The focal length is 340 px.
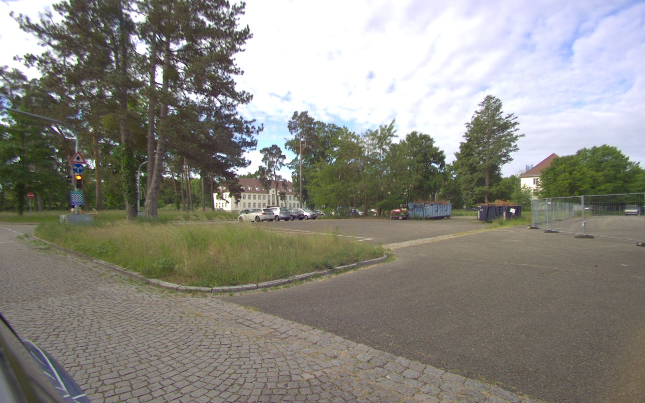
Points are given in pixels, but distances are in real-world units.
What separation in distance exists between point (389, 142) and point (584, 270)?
29.2m

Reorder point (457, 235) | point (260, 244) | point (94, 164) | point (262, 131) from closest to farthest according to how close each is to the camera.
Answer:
point (260, 244)
point (457, 235)
point (262, 131)
point (94, 164)

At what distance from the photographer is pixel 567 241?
1391 cm

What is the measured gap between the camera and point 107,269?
8856 millimetres

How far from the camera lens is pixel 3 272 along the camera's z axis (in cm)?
814

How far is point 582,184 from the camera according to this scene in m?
63.4

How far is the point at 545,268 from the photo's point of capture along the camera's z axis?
7843 mm

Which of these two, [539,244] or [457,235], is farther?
[457,235]

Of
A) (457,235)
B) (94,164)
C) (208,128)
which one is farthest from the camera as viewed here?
(94,164)

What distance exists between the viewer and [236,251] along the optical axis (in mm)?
8622

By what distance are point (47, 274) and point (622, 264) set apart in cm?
1433

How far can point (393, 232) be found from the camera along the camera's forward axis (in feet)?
61.4

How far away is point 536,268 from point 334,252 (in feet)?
16.0

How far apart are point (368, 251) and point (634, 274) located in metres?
6.07

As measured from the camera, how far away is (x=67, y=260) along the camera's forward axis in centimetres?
1071

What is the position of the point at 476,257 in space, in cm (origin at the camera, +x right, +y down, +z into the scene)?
(472, 164, 992)

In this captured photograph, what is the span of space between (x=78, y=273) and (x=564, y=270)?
1139 centimetres

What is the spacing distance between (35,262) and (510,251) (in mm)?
14957

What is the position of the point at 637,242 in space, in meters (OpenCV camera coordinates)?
(12.70, 1.62, 13.29)

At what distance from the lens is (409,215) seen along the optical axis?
35.7 metres

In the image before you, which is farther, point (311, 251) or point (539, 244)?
point (539, 244)

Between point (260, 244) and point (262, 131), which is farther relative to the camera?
point (262, 131)

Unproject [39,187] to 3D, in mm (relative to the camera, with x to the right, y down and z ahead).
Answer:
(-34747, -1554, 41920)
